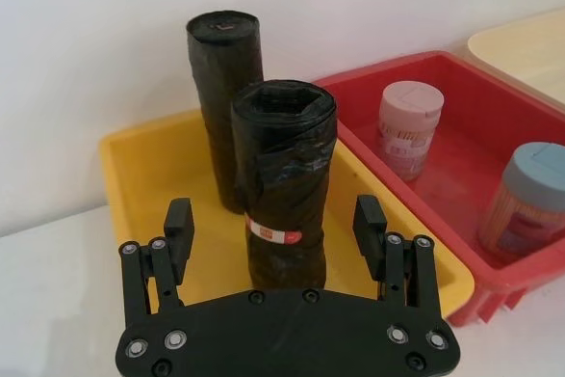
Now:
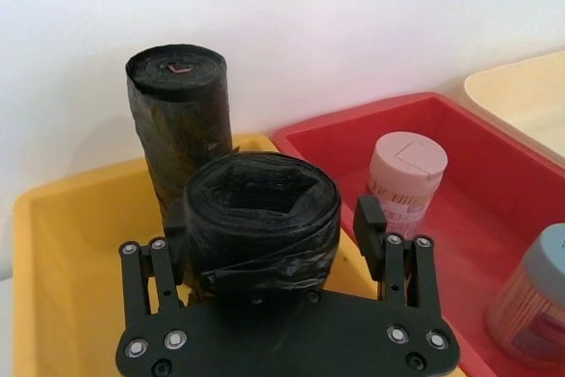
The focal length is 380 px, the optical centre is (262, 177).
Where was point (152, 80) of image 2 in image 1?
[205, 35]
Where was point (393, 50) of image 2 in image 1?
[400, 13]
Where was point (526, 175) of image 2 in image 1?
[518, 115]
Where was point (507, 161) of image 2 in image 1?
[503, 105]
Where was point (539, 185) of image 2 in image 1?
[529, 122]
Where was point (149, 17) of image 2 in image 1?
out of view
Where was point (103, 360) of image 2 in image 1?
hidden
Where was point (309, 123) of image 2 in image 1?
[328, 80]
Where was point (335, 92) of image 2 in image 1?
[350, 51]
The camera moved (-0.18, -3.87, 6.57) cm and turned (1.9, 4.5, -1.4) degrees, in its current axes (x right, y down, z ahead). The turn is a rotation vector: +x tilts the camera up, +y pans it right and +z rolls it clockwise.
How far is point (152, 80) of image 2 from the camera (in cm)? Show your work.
Same point in image 1: (205, 35)
Lens distortion: small
With the camera's turn undone = (205, 35) rotated by (-1.9, -4.5, 1.4) degrees = (178, 46)
Parallax in y = 46 - 80 = -34 px
Pixels from centre = 46 - 177 = -131 px
Depth = (focal length × move down - pixels from centre × move ahead) / parallax = (380 × (-3.87) - (-131) × 6.57) / (-34) = (-1470.6 - (-860.67)) / (-34) = -609.93 / (-34) = 17.9 cm
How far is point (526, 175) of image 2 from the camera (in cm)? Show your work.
Same point in image 1: (518, 115)
Lens distortion: small
With the camera's turn undone = (518, 115) rotated by (-1.9, -4.5, 1.4) degrees = (477, 136)
Parallax in x = 477 - 526 = -49 px
Pixels from centre = 477 - 262 = 215 px
Depth = (focal length × move right - pixels from centre × move ahead) / parallax = (380 × (-0.18) - 215 × 6.57) / (-49) = (-68.4 - 1412.55) / (-49) = -1480.95 / (-49) = 30.2 cm
